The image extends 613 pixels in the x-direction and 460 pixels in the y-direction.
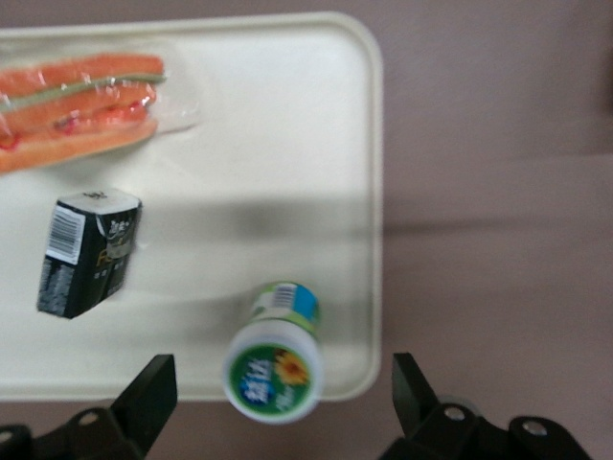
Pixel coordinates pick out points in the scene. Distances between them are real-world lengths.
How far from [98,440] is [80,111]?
0.556 feet

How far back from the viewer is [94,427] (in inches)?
3.62

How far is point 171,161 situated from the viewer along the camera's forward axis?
255 millimetres

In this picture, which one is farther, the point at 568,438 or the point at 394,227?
the point at 394,227

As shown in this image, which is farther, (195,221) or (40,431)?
(40,431)

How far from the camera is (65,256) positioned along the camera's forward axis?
0.709 feet

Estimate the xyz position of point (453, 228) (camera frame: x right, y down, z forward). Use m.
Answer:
(0.100, -0.001, 0.259)

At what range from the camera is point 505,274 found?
265 millimetres

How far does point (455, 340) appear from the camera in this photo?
27.8cm

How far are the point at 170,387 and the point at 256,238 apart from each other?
14.2 cm

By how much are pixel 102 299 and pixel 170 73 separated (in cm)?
16.0

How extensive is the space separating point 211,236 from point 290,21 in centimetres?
15.2

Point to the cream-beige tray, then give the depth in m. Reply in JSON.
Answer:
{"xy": [269, 144], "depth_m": 0.249}

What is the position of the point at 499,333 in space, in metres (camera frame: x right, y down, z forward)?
(0.142, 0.078, 0.275)

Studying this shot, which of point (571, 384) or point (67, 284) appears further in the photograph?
point (571, 384)

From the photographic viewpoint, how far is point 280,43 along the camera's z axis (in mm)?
234

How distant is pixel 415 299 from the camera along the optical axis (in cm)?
27.2

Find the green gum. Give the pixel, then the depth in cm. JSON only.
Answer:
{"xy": [273, 370], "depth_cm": 19.6}

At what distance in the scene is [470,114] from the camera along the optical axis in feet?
0.790
